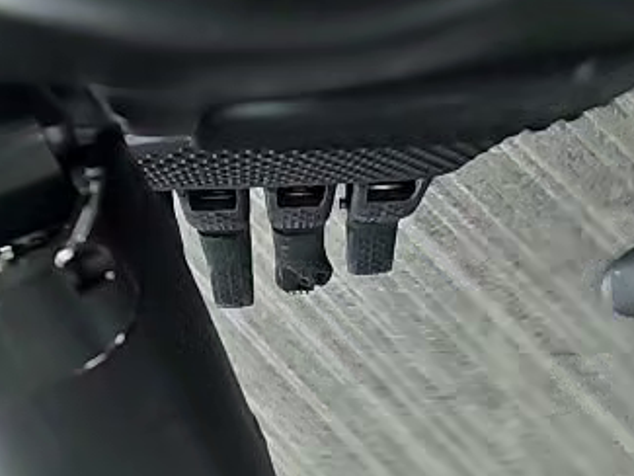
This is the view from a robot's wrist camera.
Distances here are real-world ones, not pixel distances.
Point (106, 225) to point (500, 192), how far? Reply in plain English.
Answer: Roughly 58.4cm in a straight line.
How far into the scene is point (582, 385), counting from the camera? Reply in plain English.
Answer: 60.0cm, roughly.
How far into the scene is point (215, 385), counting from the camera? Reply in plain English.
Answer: Point (215, 385) sits about 7.9cm away.
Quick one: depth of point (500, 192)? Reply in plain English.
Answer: Depth: 61.3cm.
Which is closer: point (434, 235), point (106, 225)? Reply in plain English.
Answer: Looks like point (106, 225).
